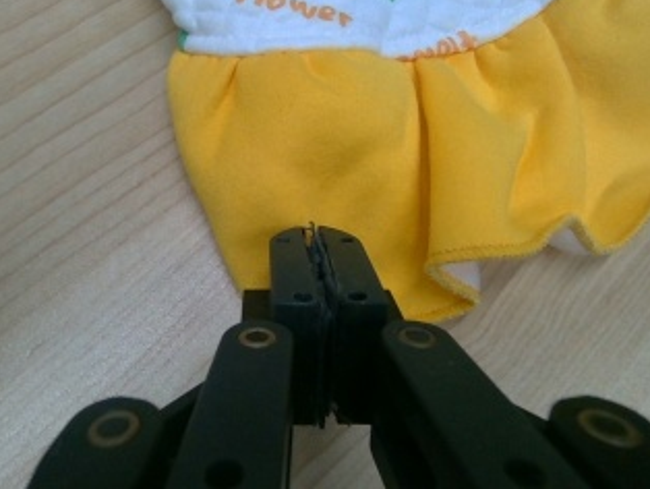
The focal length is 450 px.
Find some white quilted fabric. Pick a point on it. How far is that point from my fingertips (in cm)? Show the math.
Where the fingertips would meet: at (303, 270), depth ~ 11.4 cm
White quilted fabric: at (237, 23), depth ~ 12.8 cm
Forward = object depth - fingertip depth = 12.8 - 11.4 = 1.4 cm
Right of the fingertips ~ -1.8 cm
Down from the fingertips ~ -7.0 cm
Straight-line distance = sqrt(forward**2 + right**2 + down**2) = sqrt(1.4**2 + (-1.8)**2 + (-7.0)**2) = 7.4 cm
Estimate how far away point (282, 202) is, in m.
0.099
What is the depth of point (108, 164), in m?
0.122
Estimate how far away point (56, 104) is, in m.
0.126
